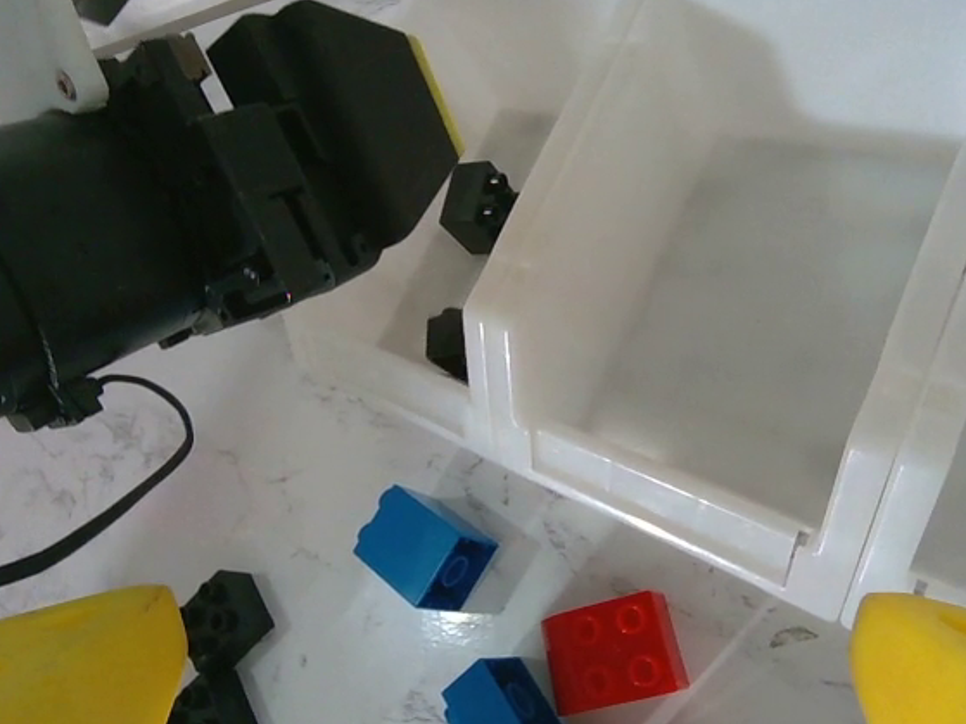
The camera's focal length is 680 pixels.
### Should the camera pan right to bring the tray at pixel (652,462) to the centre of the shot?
yes

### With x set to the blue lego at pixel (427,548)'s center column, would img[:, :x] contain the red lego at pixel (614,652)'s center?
no

